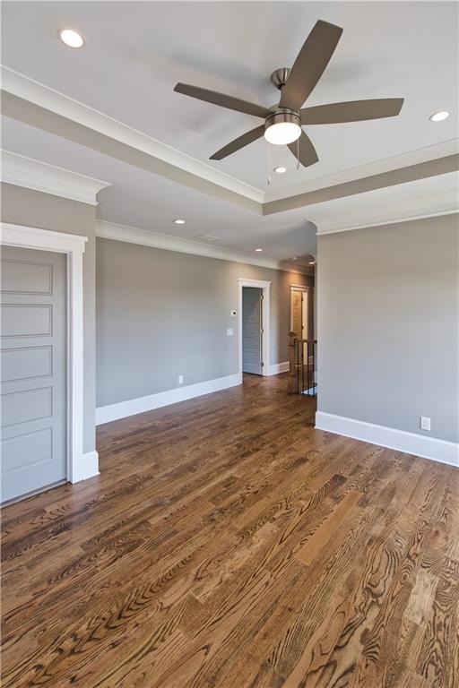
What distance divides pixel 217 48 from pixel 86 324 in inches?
89.4

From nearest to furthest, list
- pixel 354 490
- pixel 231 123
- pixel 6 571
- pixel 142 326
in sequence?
pixel 6 571
pixel 231 123
pixel 354 490
pixel 142 326

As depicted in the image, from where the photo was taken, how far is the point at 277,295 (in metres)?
7.39

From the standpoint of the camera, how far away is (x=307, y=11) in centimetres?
143

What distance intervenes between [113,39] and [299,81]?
995 mm

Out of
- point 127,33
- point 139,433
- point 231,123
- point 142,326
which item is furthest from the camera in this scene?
point 142,326

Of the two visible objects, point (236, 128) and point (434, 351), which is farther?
point (434, 351)

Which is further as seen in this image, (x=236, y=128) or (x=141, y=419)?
(x=141, y=419)

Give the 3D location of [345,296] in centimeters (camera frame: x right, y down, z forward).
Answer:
(144, -59, 381)

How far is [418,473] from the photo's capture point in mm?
2965

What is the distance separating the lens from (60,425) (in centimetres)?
278

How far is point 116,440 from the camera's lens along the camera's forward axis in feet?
12.2

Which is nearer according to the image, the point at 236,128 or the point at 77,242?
the point at 236,128

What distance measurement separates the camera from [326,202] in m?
3.24

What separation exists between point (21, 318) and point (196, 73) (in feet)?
7.13

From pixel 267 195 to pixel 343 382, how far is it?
2.46 metres

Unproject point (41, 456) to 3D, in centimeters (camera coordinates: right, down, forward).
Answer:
(-164, 98, 267)

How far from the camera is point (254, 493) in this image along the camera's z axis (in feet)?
8.61

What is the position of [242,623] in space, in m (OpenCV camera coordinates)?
(0.06, 1.39, 1.53)

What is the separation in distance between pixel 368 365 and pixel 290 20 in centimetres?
317

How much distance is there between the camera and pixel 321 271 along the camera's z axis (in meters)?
3.97

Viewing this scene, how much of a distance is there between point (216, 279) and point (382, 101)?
449 cm

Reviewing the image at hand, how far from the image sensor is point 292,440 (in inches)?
146
